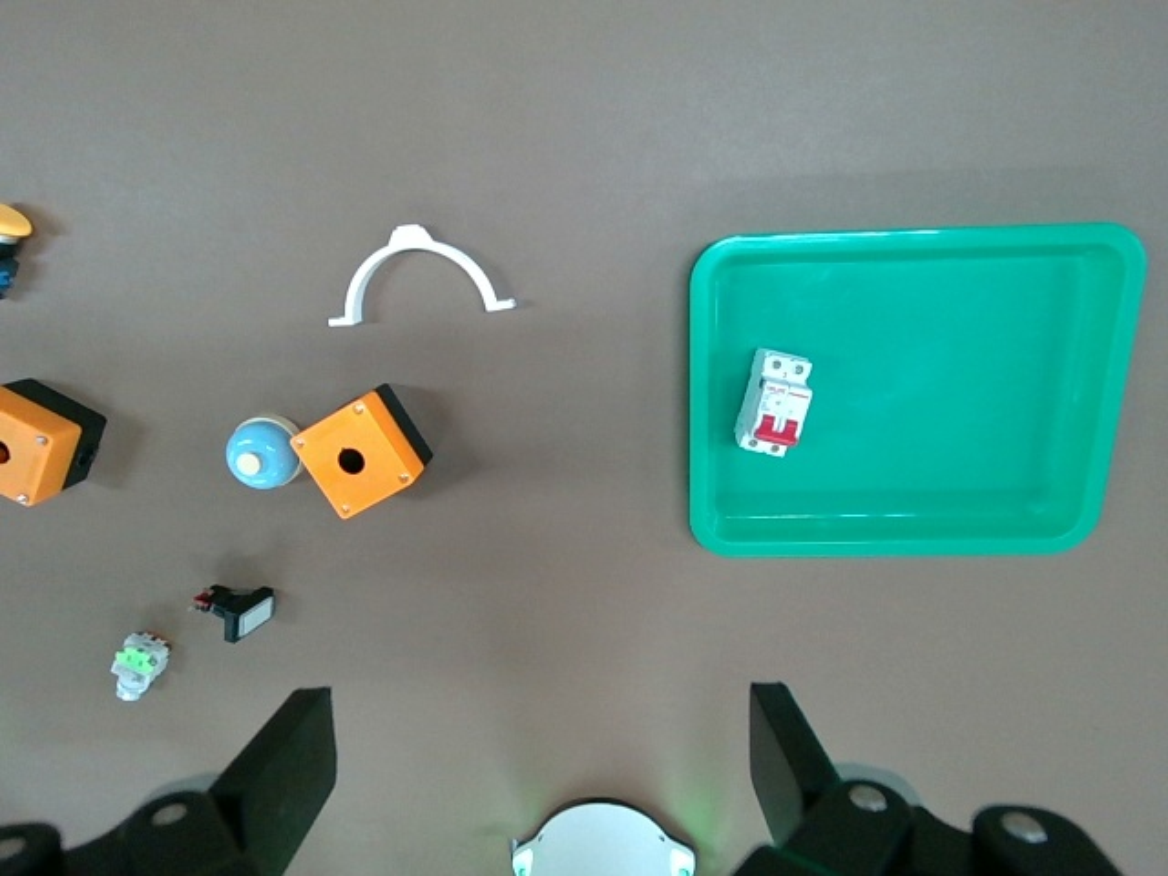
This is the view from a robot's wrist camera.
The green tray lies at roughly 22.3 in from the camera.
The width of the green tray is 13.3 in.
